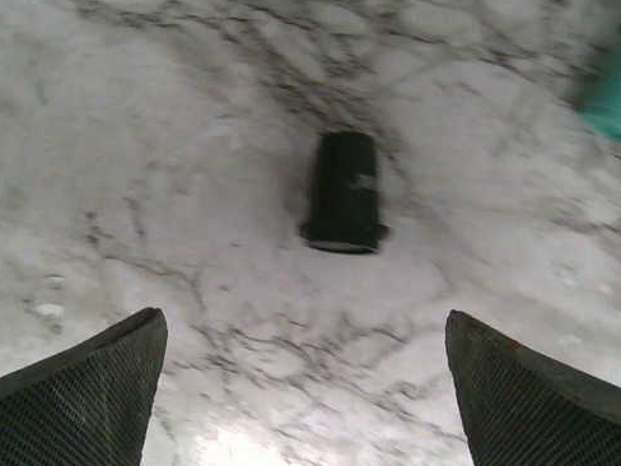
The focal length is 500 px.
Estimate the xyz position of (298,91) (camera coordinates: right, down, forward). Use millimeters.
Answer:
(-5, -59, 210)

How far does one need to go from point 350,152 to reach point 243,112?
53mm

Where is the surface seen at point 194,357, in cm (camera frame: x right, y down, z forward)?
(-5.0, 5.4, 21.2)

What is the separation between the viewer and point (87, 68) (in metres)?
0.211

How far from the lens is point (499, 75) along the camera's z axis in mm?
209

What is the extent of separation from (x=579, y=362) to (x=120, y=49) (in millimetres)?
236

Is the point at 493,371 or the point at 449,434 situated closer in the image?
the point at 493,371

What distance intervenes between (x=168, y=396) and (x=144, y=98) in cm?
12.7

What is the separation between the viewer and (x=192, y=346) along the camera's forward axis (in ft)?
0.696

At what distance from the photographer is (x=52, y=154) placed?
0.211 m

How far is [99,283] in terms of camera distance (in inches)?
8.35

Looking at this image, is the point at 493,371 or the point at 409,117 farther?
the point at 409,117

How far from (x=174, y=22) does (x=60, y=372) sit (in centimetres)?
16.4

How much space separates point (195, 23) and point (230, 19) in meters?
0.015

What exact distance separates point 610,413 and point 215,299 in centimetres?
16.3

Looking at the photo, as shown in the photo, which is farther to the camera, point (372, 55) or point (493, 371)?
point (372, 55)

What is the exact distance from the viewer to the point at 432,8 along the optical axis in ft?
0.687

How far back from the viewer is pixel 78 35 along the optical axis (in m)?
0.211

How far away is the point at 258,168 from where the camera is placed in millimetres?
211

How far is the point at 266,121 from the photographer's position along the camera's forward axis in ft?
0.690

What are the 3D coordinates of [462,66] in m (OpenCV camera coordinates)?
(0.063, -0.069, 0.210)
